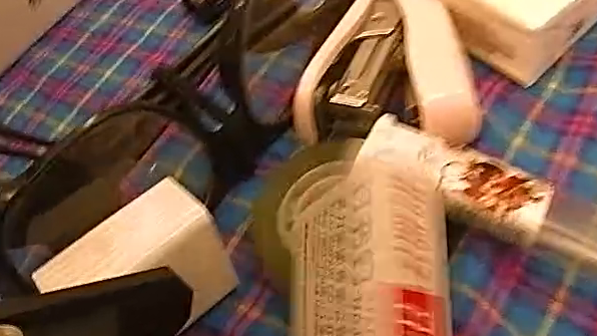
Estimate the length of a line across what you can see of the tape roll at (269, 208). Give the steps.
True size: about 3.7 cm
Opposite edges: (262, 265), (319, 143)
Size in the image = sqrt((319 - 262)^2 + (265 - 143)^2) = 135 px
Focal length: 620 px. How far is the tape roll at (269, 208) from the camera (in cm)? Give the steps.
Distance = focal length * true size / size in the image = 620 * 3.7 / 135 = 17.0 cm
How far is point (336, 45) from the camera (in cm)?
16.7
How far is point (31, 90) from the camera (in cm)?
21.7
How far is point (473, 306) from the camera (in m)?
0.142
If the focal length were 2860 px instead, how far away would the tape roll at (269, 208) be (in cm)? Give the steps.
Distance = focal length * true size / size in the image = 2860 * 3.7 / 135 = 78.4 cm
